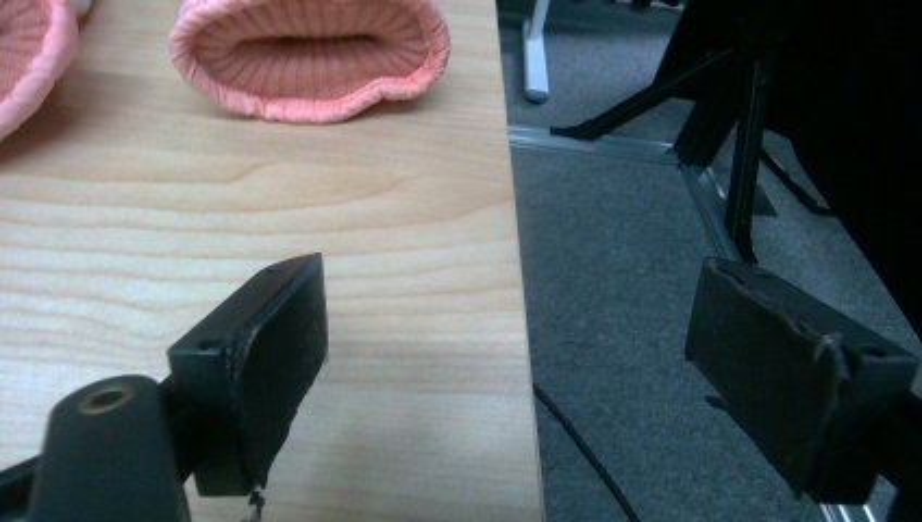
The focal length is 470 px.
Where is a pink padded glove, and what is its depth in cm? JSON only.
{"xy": [296, 59], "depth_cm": 17.9}
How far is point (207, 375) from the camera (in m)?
0.063
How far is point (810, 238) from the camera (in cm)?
113.3
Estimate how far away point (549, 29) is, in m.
1.734
